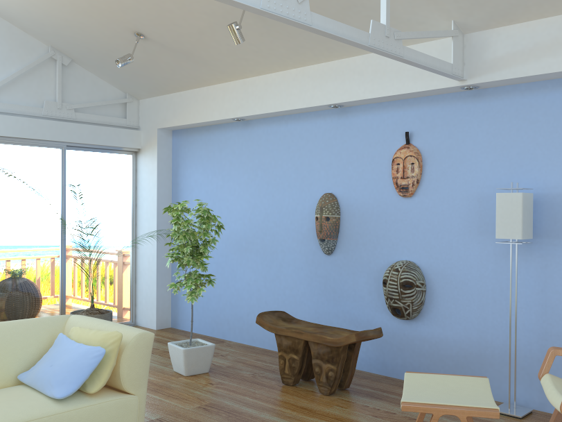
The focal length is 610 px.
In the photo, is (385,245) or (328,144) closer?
(385,245)

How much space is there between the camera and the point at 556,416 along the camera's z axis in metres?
3.23

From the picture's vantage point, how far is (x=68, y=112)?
6.35 m

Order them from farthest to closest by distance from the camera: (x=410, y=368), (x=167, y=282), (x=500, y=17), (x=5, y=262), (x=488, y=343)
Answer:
1. (x=167, y=282)
2. (x=5, y=262)
3. (x=410, y=368)
4. (x=488, y=343)
5. (x=500, y=17)

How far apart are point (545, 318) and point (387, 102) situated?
6.61ft

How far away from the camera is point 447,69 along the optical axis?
409 centimetres

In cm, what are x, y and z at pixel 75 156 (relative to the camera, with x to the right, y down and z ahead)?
(-216, -57, 650)

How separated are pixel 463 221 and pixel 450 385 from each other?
1.54 meters

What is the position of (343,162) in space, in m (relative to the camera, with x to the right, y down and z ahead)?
(0.53, -0.42, 5.23)

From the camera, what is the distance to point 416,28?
170 inches

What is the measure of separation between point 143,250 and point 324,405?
3.41 m

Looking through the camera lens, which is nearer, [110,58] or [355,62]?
[355,62]

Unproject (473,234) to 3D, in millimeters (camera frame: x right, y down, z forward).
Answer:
(1388, 167, 4413)

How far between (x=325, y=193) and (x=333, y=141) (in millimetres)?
454

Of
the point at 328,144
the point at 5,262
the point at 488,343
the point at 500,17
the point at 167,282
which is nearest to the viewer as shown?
the point at 500,17

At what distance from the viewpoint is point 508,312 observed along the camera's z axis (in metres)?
4.23

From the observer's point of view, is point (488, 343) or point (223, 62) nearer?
point (488, 343)

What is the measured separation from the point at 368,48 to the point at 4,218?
412cm

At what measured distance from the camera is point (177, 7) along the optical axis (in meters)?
4.90

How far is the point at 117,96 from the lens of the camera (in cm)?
682

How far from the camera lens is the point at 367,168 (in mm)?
5051

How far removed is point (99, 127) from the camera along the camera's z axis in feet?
21.5

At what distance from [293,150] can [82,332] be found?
9.03 ft
